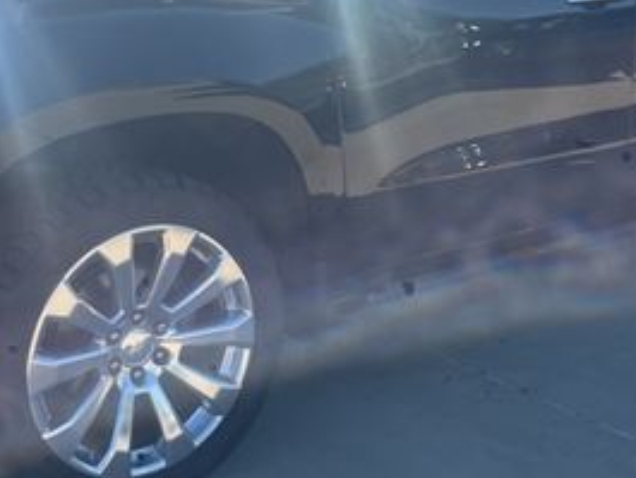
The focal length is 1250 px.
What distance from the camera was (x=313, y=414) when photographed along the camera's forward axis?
3917mm

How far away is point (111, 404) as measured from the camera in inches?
126

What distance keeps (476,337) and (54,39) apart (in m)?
2.21

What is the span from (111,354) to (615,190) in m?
1.90

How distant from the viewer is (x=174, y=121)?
310 cm

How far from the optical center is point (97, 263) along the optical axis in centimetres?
308

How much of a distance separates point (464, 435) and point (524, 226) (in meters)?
0.69

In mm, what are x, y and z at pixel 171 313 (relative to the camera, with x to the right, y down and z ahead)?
(-378, 191, 3236)

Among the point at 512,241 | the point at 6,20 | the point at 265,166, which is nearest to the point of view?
the point at 6,20

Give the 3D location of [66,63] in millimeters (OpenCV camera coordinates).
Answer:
(-585, -406, 2878)

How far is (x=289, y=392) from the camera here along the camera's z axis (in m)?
4.08

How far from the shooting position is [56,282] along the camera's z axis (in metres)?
2.97

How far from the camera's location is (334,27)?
3.34m

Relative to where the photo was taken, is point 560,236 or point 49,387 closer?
point 49,387

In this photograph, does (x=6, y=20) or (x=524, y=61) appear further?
(x=524, y=61)

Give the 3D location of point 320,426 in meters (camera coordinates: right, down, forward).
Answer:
(0.01, 0.57, 3.83)

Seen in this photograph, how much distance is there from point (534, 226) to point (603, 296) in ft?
3.75

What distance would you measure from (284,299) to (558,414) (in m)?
1.00

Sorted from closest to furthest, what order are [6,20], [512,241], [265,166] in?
[6,20] < [265,166] < [512,241]

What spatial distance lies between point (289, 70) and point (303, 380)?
131 centimetres

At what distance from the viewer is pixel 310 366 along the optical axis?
431cm

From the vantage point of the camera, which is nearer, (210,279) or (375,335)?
(210,279)

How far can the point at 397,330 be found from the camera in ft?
15.2
